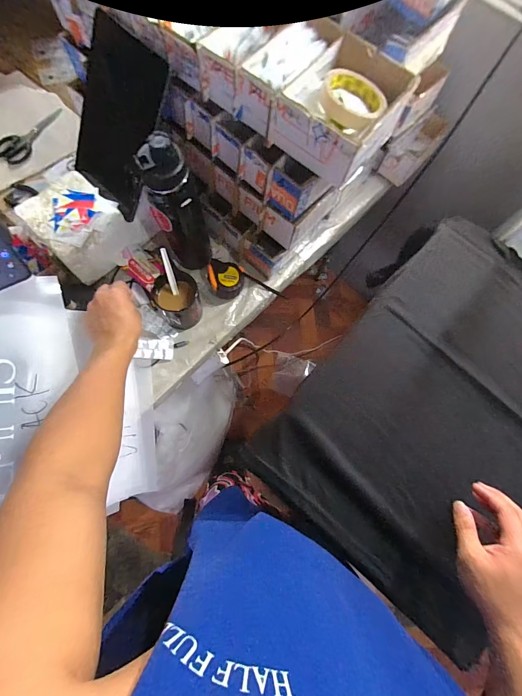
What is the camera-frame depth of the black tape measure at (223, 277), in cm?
63.9
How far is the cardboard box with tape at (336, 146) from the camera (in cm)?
44.1
